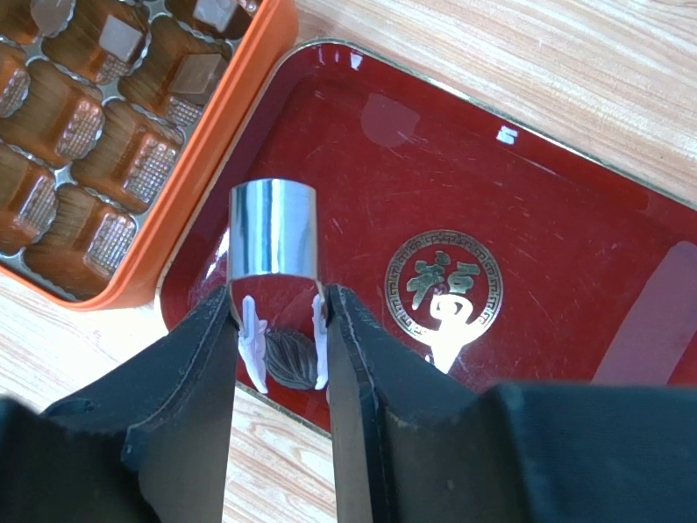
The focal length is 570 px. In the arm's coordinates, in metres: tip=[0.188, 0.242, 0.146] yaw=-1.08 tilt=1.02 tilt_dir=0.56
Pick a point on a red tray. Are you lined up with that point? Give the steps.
Red tray: at (582, 252)
Where the gripper would land if it went straight down: (277, 300)
Error right in the picture ~ 0.129 m
Error up in the picture ~ 0.024 m
Picture right, in the arm's axes = (cos(yaw), sin(yaw)) = (cos(-1.08), sin(-1.08)) = (0.471, -0.882)
Picture up, in the arm's axes = (-sin(yaw), cos(yaw)) = (0.882, 0.471)
Move = error right * picture right + error up * picture up = 0.129 * (0.471, -0.882) + 0.024 * (0.882, 0.471) = (0.082, -0.102) m
Goal = tip + move = (0.188, 0.242) + (0.082, -0.102) = (0.270, 0.140) m
Length of the move = sqrt(0.082**2 + (-0.102)**2) = 0.131 m
Lined up (within 0.02 m)? 0.131 >= 0.02, so no
